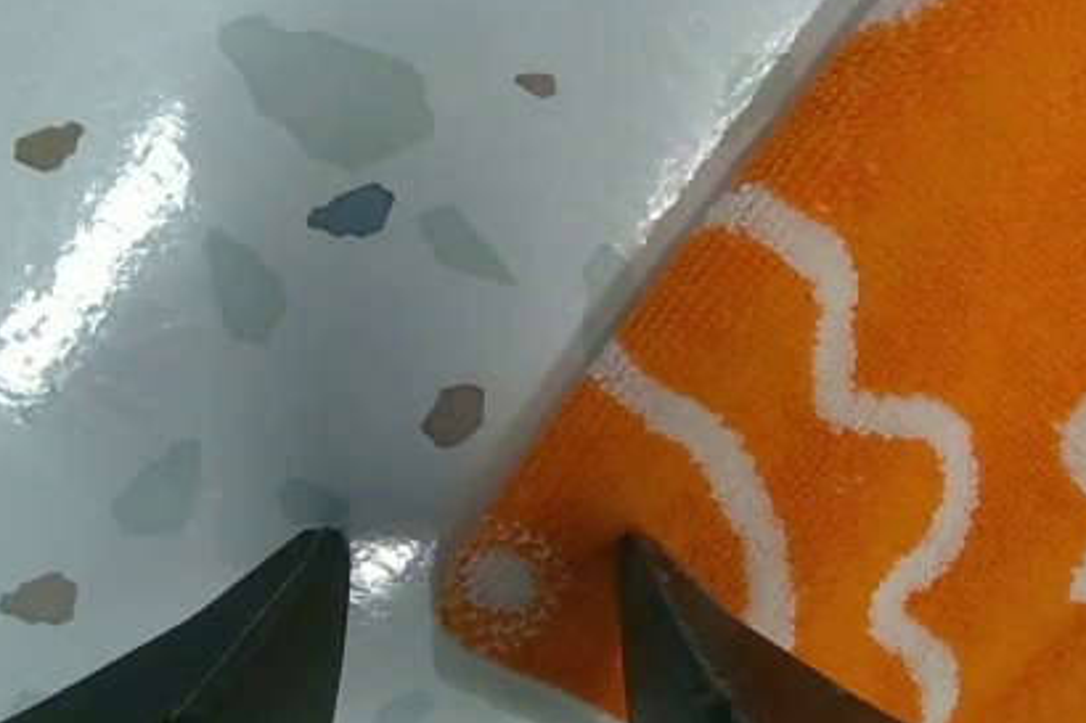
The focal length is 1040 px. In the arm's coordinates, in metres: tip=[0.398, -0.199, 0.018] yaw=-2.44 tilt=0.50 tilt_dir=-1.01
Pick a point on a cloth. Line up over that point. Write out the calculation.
Cloth: at (986, 395)
Going straight down, the gripper lands at: (478, 535)
Offset right in the image ≈ 0.073 m
Offset up in the image ≈ 0.022 m
Image right, in the arm's axes = (cos(yaw), sin(yaw)) = (cos(-2.44), sin(-2.44)) = (-0.764, -0.645)
Image up, in the arm's axes = (-sin(yaw), cos(yaw)) = (0.645, -0.764)
Move = offset right × image right + offset up × image up = 0.073 × (-0.764, -0.645) + 0.022 × (0.645, -0.764) = (-0.042, -0.064) m
New position = tip + move = (0.398, -0.199) + (-0.042, -0.064) = (0.356, -0.263) m
Length of the move = √((-0.042)² + (-0.064)²) = 0.077 m
Lined up to begin with (within 0.02 m)? 0.077 ≥ 0.02, so no
